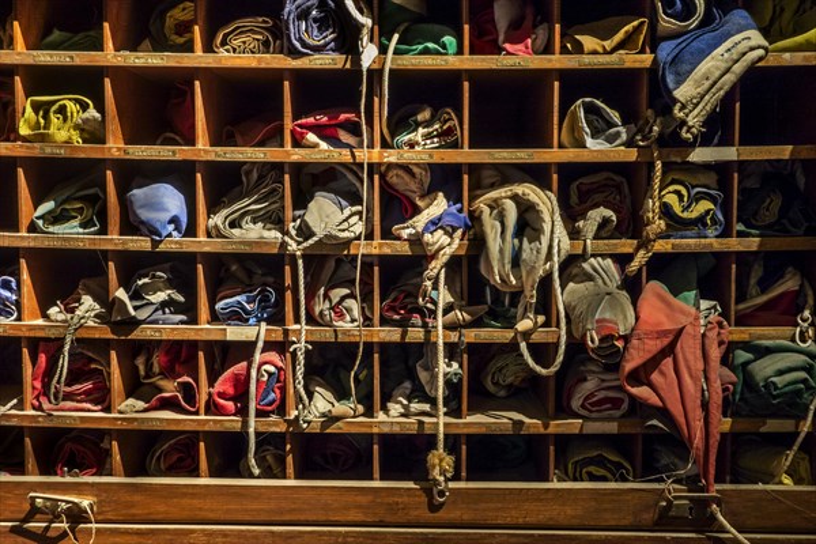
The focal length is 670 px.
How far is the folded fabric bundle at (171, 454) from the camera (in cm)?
222.1
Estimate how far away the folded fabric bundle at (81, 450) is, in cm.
223.2
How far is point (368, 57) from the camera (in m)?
2.01
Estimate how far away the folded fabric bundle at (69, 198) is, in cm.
215.4
